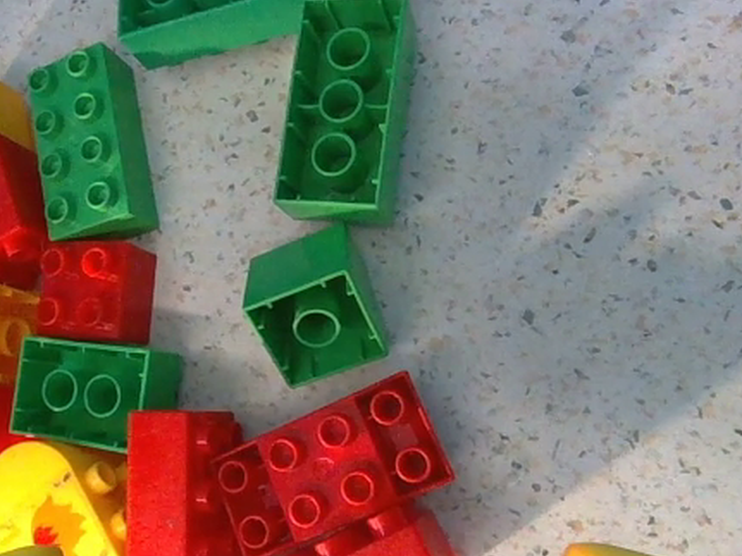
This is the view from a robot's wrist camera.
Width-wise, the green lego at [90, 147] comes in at 1.4 inches.
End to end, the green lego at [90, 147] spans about 2.5 inches.
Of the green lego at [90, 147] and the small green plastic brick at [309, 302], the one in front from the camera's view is the small green plastic brick.
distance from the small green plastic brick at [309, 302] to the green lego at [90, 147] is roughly 3.7 inches
